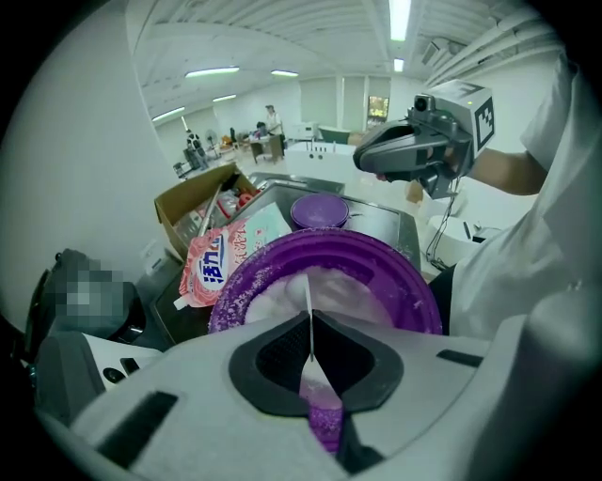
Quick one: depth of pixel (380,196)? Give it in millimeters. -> 2357mm.
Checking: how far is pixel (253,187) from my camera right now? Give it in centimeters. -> 82.6cm.
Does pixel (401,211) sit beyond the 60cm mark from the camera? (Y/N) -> N.
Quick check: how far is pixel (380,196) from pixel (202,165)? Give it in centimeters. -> 556.7cm.
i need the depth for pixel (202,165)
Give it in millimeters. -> 4010mm.
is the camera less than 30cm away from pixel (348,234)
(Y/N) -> Y.
